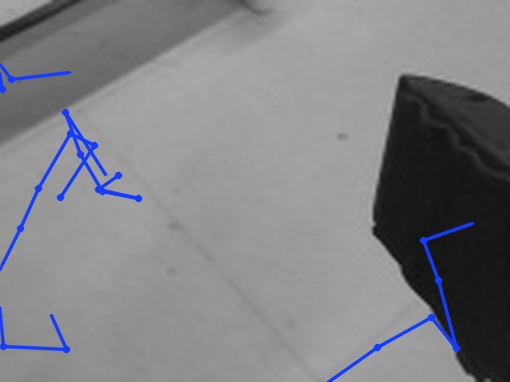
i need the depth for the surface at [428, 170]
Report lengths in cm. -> 10.1 centimeters.
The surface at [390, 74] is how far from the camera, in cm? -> 21.2 centimeters.
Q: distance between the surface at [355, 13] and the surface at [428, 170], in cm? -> 13.2 centimeters.
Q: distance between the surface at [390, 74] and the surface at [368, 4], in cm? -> 2.8 centimeters.
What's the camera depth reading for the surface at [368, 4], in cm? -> 22.6 centimeters.
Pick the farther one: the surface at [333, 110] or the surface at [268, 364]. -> The surface at [333, 110].
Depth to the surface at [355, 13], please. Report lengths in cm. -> 22.2 centimeters.
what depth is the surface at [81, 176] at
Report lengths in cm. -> 17.3 centimeters.
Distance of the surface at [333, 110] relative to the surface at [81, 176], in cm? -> 7.3 centimeters.
